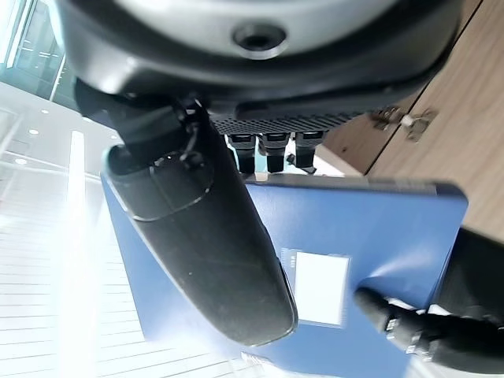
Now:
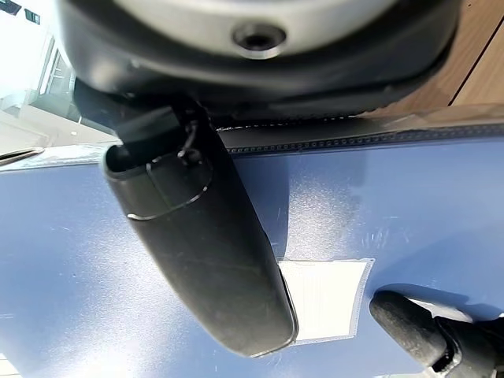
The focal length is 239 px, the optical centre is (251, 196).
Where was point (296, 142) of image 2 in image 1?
moved
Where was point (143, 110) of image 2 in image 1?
on the gripper
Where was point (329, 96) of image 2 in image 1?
on the gripper
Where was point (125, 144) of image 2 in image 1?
on the gripper
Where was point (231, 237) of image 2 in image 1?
on the gripper
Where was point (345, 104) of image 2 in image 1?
on the gripper
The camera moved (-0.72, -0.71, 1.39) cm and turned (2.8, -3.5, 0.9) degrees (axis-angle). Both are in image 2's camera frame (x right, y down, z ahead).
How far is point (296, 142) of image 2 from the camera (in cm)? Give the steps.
In image 1: it moved, so can't triangulate
Depth by eye ≈ 9.0 cm
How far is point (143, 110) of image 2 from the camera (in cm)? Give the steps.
In image 1: it moves with the camera, so can't triangulate
Depth by eye ≈ 5.8 cm
